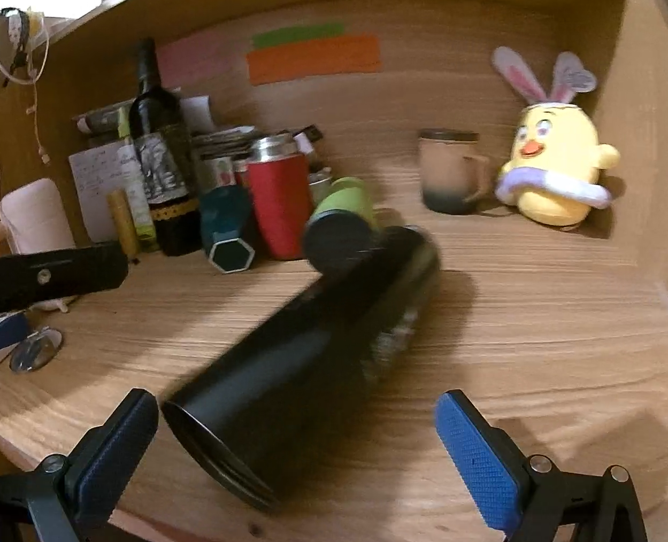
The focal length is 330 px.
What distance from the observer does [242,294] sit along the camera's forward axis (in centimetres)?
29.0

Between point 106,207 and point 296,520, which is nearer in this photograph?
point 296,520

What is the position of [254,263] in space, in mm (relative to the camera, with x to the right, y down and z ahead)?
(-85, -9, 348)

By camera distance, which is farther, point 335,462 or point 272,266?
point 272,266

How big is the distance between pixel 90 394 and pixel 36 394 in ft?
0.214

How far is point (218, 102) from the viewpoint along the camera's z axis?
0.481 m

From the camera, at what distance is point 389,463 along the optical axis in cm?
13.4

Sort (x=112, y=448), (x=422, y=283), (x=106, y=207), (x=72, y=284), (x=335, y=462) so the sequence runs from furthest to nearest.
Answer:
(x=106, y=207), (x=422, y=283), (x=335, y=462), (x=72, y=284), (x=112, y=448)

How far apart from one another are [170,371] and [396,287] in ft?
0.518

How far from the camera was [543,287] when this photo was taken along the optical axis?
10.25 inches

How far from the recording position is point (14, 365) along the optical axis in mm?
190

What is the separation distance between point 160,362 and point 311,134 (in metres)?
0.390

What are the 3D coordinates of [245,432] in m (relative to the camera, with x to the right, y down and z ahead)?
(-0.028, 0.053, 0.096)

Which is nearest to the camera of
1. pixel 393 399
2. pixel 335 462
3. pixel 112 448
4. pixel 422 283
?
pixel 112 448

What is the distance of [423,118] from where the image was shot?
0.466m

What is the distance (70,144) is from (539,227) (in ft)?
2.277

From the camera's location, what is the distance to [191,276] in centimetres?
33.7

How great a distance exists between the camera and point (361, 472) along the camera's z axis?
130 mm

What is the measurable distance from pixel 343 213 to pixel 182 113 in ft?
0.851

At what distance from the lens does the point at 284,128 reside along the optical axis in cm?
49.6

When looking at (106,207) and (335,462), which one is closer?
(335,462)

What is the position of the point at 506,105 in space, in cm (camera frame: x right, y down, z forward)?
(28.3, -26.9, 43.2)

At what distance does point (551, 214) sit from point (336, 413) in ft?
1.288
